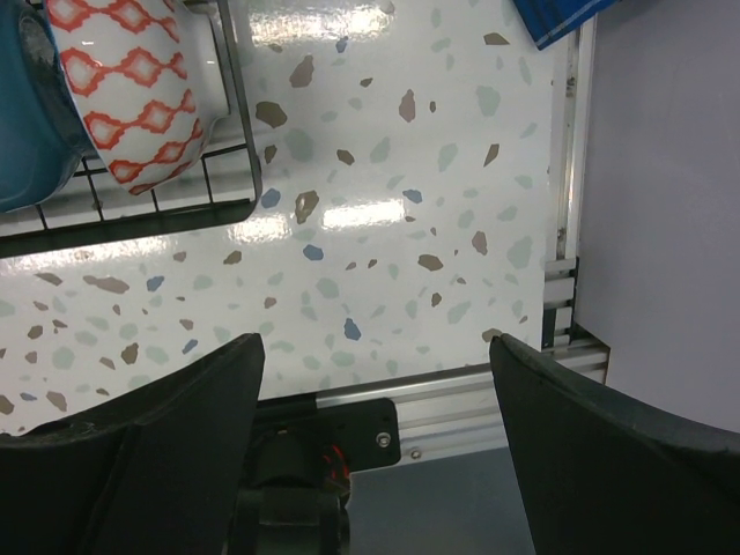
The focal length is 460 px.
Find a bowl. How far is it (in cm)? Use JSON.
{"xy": [140, 60], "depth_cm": 18.8}
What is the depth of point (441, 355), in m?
0.399
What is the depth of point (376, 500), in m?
0.448
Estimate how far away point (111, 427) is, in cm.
7.1
